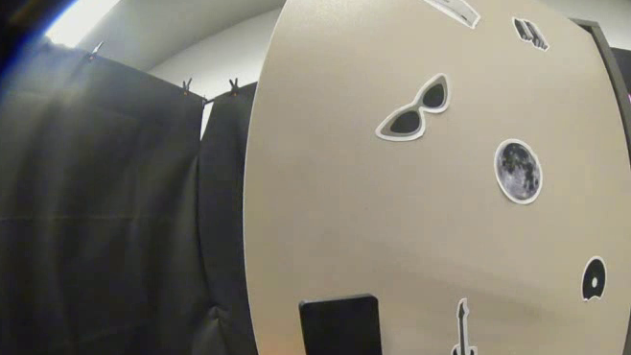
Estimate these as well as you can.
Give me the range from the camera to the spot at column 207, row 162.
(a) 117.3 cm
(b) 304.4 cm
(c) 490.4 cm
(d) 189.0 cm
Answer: (a)
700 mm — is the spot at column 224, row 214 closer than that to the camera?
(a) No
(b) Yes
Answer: (a)
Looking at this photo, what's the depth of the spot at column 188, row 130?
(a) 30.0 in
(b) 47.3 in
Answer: (b)
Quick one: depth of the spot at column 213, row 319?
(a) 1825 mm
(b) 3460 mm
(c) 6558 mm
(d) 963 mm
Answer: (d)
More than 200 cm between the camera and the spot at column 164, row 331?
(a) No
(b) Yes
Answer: (a)
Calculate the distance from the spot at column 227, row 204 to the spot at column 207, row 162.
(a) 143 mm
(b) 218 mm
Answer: (b)
